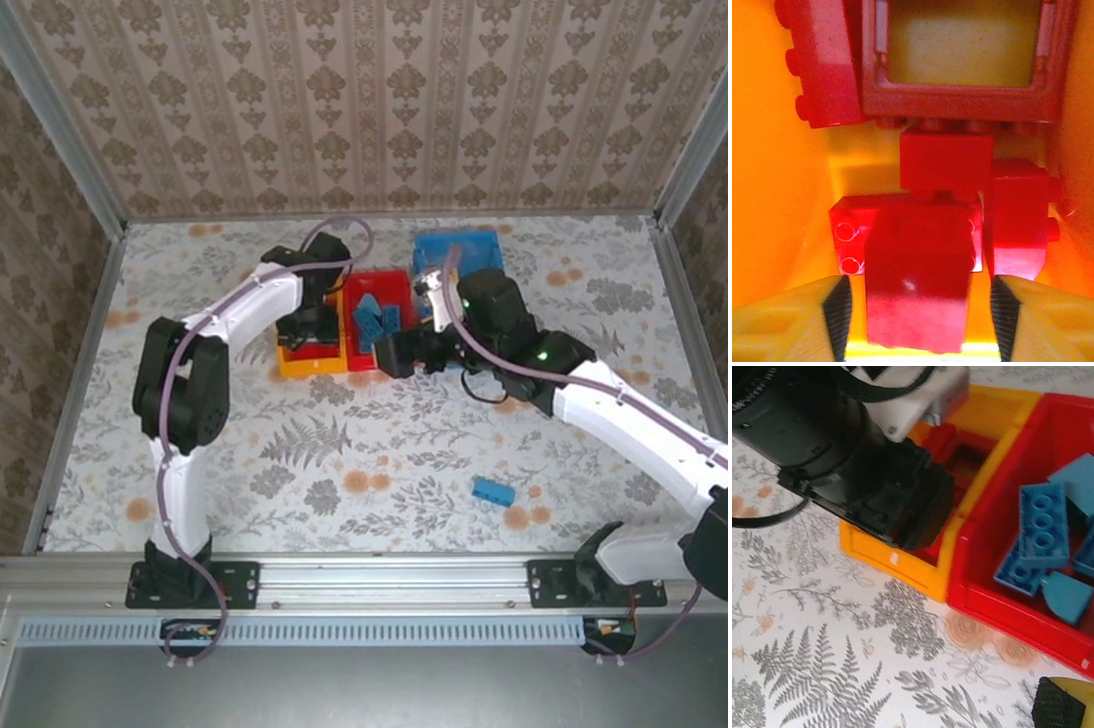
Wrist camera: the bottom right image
Sideways adjustment for the blue legos at x=1044, y=527? No need to be exact.
=> 5 in right.
How far is the blue legos at x=1044, y=527 in front of your fingers, counting only the gripper's forward direction? No need to be exact.
=> 8 in.
